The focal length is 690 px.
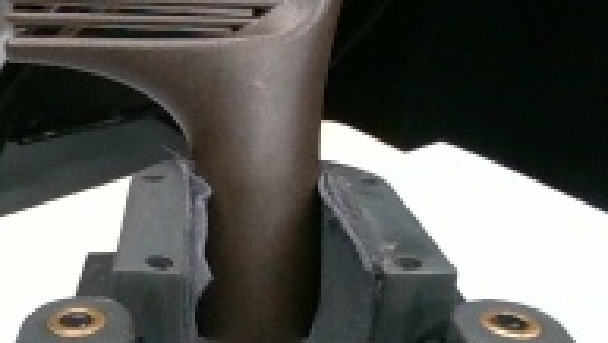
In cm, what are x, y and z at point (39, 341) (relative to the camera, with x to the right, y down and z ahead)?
(-2.7, 1.7, 6.6)

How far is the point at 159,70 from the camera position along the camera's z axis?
0.316 ft

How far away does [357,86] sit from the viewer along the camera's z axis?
4.731 feet

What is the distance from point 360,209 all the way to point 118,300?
0.119 ft

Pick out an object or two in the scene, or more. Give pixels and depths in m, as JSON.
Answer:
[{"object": "brown comb", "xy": [256, 158], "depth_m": 0.098}]

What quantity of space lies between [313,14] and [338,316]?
4.3cm

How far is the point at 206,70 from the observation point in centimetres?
9.6

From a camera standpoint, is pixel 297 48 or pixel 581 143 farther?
pixel 581 143

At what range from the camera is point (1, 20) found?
1476 mm

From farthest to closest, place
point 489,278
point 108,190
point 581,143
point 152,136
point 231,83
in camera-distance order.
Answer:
point 581,143
point 152,136
point 108,190
point 489,278
point 231,83

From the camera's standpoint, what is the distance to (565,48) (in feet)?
3.699

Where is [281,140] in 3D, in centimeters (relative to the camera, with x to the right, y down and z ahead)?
(-0.4, -0.4, 9.9)

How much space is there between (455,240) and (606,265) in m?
0.083

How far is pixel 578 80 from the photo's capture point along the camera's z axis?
1118 mm

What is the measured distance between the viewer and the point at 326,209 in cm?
9.8

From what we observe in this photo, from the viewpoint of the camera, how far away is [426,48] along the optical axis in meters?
1.308

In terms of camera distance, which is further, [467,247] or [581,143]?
[581,143]
